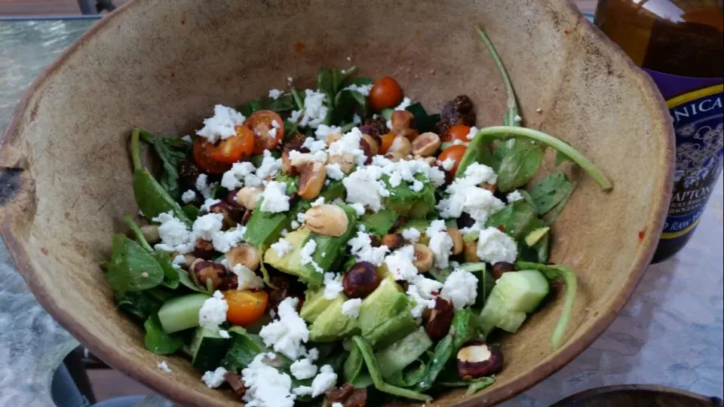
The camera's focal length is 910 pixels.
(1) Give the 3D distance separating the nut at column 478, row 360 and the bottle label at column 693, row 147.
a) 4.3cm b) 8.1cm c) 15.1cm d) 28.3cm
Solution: c)
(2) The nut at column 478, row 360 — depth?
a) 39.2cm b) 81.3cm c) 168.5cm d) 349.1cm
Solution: a)
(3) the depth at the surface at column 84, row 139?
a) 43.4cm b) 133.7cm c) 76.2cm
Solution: a)
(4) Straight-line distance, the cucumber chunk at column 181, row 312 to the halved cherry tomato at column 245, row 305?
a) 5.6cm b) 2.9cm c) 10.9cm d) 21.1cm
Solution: b)
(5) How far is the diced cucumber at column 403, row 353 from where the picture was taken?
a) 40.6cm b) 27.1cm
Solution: a)
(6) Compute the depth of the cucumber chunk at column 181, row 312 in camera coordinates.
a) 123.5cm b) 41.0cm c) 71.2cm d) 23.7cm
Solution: b)
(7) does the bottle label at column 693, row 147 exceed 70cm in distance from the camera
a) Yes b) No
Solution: b)
